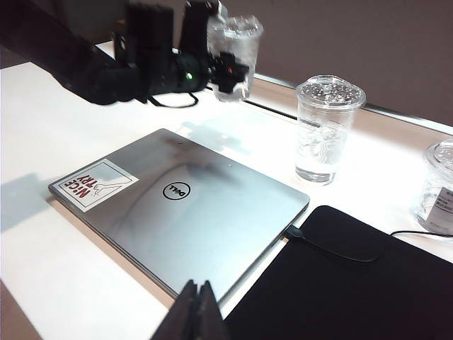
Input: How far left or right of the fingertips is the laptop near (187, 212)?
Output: 55 millimetres left.
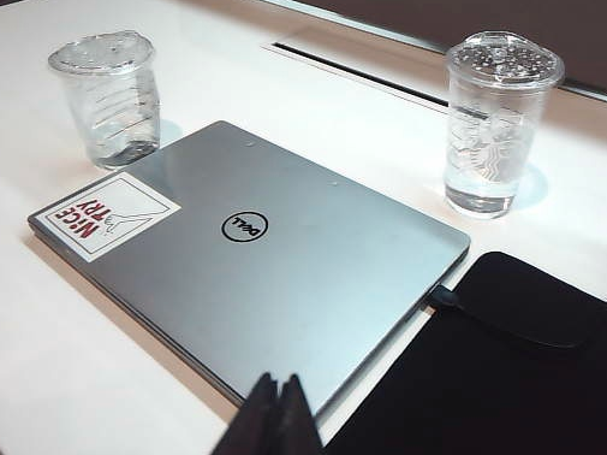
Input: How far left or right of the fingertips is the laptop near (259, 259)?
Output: 58 millimetres left.
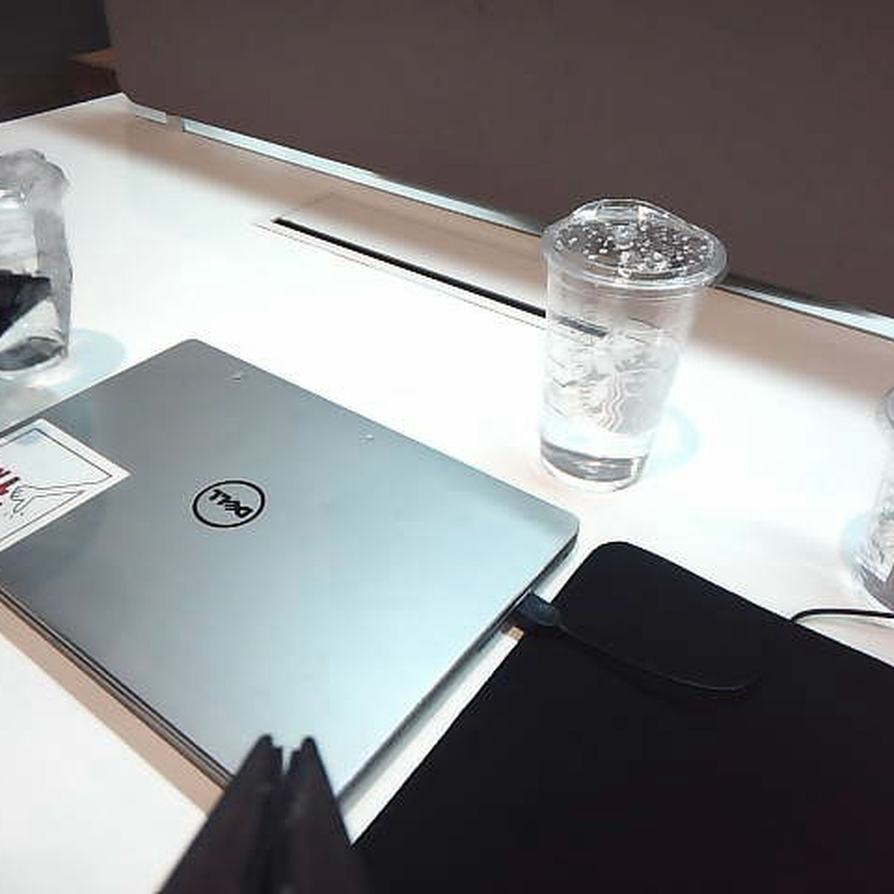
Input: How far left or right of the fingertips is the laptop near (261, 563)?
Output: 53 millimetres left.
